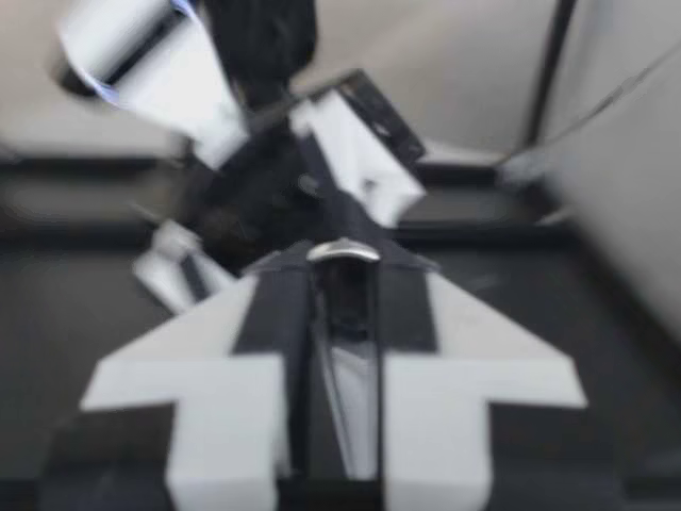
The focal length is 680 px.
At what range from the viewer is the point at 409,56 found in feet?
3.779

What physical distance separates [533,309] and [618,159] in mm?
266

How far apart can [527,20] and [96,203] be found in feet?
2.337

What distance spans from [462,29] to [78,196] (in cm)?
65.8

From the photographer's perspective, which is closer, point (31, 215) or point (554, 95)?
point (31, 215)

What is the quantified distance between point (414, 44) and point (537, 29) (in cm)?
19.9

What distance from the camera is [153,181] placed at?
2.853 ft

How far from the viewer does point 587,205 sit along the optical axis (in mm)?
940

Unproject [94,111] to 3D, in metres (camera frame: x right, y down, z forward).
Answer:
(-0.390, -0.248, 1.088)

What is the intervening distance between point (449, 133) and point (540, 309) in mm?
562

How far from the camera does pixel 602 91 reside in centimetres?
88.0

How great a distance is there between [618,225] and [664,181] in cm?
10.2

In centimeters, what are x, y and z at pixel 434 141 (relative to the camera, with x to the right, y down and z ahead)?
(17.7, -22.5, 122.9)

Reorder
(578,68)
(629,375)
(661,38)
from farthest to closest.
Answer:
(578,68) > (661,38) > (629,375)

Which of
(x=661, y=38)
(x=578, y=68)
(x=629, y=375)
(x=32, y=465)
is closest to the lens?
(x=32, y=465)

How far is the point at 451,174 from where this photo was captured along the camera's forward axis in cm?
105.0

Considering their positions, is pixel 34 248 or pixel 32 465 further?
pixel 34 248

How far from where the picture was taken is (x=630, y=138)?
2.760 feet

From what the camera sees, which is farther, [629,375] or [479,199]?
[479,199]

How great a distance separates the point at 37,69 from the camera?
1.046 m

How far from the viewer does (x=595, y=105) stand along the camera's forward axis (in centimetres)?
89.7

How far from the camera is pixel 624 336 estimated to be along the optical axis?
0.717 meters

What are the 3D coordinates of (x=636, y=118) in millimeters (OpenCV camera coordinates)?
(366, -179, 826)
